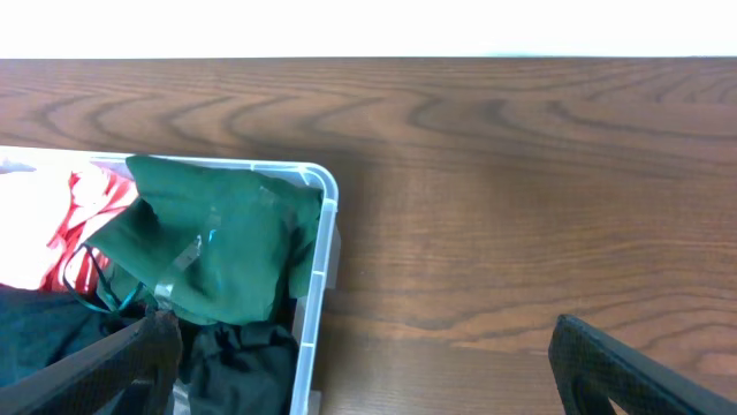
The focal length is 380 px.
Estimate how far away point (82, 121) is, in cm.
52.2
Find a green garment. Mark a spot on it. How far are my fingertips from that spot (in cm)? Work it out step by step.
Where the fingertips would meet: pixel (364, 343), depth: about 9.5 cm
Green garment: pixel (211, 240), depth: about 29.6 cm
Ahead = object depth - fingertip depth = 29.6 - 9.5 = 20.1 cm
Right of the fingertips: about -12.2 cm
Down from the fingertips: about -0.7 cm
Total distance = sqrt(ahead^2 + right^2 + down^2) = sqrt(20.1^2 + (-12.2)^2 + (-0.7)^2) = 23.5 cm
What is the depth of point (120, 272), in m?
0.30
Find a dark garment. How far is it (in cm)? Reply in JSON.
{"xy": [238, 367], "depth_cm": 26.4}
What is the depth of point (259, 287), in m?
0.27
